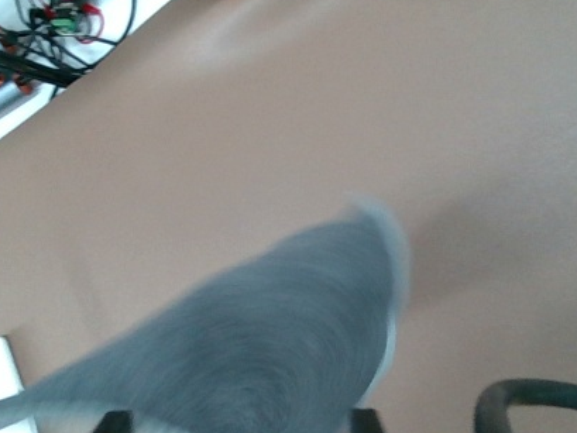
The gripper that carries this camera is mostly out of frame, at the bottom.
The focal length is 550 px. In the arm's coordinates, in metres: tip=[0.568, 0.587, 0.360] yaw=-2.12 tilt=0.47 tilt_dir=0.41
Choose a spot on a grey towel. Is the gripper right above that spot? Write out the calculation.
Grey towel: at (250, 374)
Where the gripper would land: (303, 399)
Gap right in the image ~ -0.015 m
Gap up in the image ~ 0.011 m
Image right, in the arm's axes = (cos(yaw), sin(yaw)) = (cos(-2.12), sin(-2.12)) = (-0.522, -0.853)
Image up, in the arm's axes = (-sin(yaw), cos(yaw)) = (0.853, -0.522)
Move = gap right * image right + gap up * image up = -0.015 * (-0.522, -0.853) + 0.011 * (0.853, -0.522) = (0.017, 0.007) m
New position = tip + move = (0.568, 0.587) + (0.017, 0.007) = (0.585, 0.594) m
Length of the move = sqrt(0.017**2 + 0.007**2) = 0.018 m
Lined up (within 0.02 m)? 0.018 < 0.02, so yes
